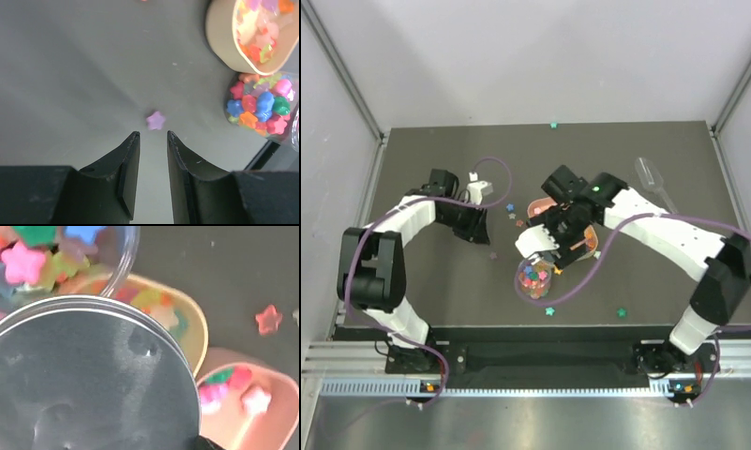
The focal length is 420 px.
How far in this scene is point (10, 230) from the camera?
20.9 cm

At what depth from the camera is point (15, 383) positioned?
0.431ft

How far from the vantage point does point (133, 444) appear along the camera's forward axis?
144 mm

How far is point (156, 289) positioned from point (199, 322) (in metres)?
0.037

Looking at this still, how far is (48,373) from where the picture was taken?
13.2 centimetres

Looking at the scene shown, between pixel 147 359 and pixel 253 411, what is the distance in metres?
0.230

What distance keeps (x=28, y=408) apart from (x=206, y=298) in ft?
0.664

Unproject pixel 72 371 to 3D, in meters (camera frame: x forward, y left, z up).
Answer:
(0.133, 0.025, -0.011)

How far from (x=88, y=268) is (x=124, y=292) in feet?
0.124

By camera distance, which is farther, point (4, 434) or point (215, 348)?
point (215, 348)

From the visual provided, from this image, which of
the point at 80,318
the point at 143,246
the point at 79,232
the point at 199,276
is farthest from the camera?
the point at 199,276

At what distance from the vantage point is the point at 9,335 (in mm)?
128

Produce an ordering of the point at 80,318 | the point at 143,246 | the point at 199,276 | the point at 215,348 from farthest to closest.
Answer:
the point at 215,348
the point at 199,276
the point at 143,246
the point at 80,318

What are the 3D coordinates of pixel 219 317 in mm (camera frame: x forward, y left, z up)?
(321, -51, 14)

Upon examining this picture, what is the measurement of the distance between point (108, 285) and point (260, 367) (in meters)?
0.127

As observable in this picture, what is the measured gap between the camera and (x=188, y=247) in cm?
29.5

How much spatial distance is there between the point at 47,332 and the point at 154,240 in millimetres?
171

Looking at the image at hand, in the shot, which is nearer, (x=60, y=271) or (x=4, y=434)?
(x=4, y=434)

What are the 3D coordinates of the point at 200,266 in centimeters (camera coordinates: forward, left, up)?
(30.2, -3.4, 4.8)

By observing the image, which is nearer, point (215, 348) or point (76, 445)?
point (76, 445)

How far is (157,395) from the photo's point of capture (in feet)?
0.461

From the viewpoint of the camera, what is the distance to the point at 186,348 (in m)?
0.289

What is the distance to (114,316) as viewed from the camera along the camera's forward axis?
0.132 m
